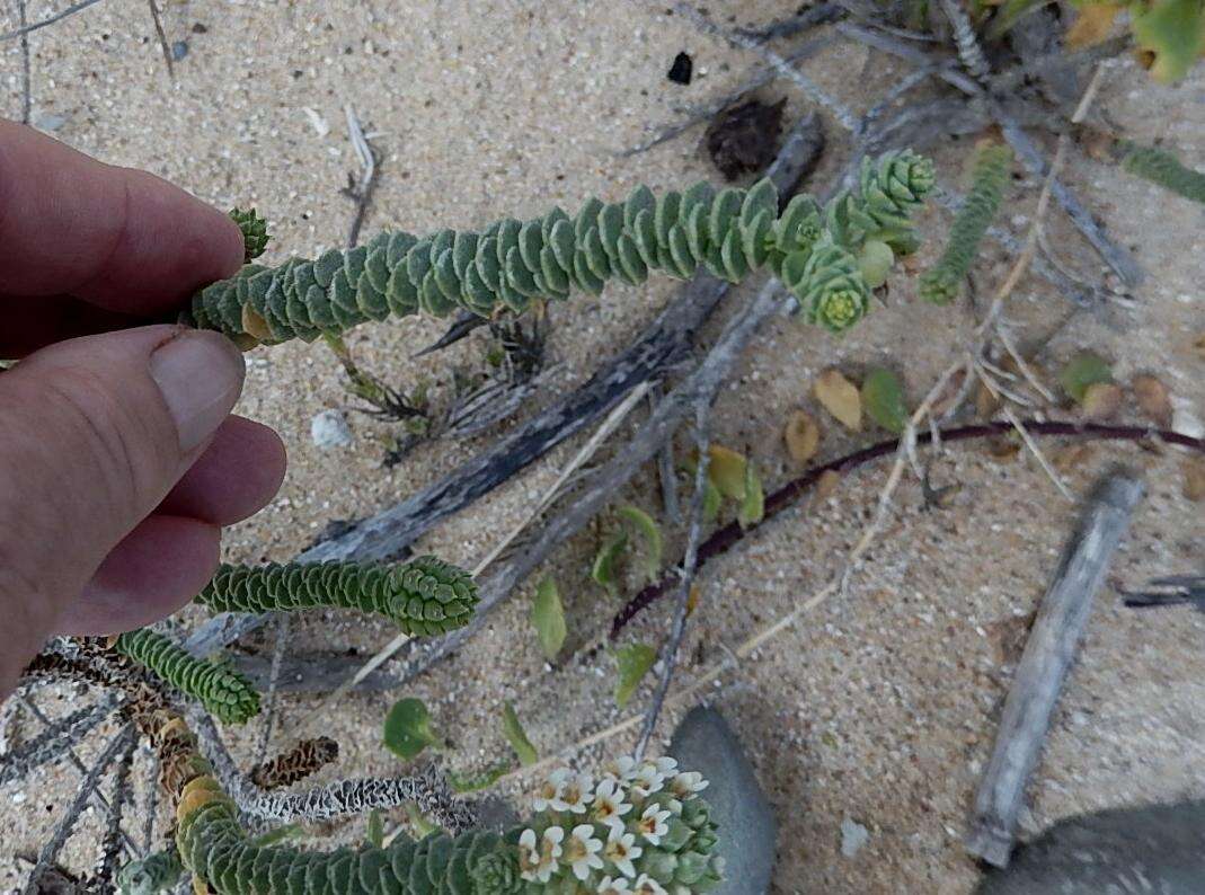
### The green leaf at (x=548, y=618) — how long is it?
0.6 in

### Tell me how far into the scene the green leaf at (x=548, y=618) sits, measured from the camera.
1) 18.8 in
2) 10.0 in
2

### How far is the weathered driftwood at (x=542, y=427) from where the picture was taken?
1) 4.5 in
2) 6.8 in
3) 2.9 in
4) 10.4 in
4

